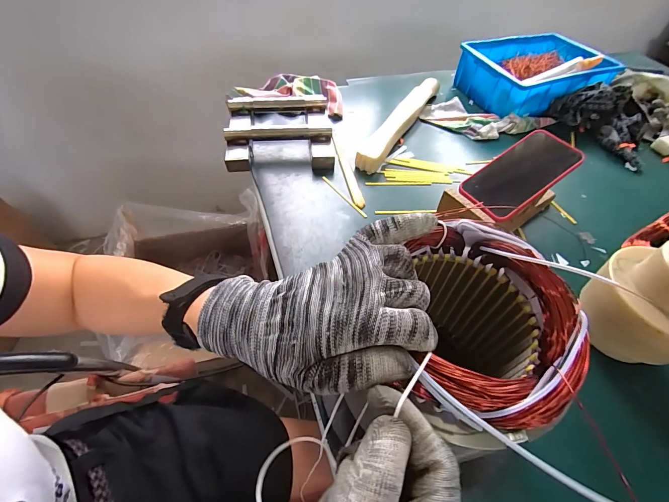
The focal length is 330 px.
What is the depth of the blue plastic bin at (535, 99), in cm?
72.3
